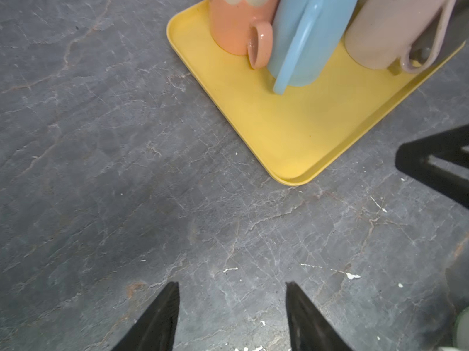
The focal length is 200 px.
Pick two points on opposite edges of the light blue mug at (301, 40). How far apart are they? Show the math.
Actual size: about 7.2 cm
Edge pixels: (273, 30), (332, 52)
Size in pixels = sqrt((332 - 273)^2 + (52 - 30)^2) = 63 px
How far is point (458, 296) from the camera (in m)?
0.22
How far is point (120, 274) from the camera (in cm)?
20.1
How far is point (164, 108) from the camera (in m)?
0.25
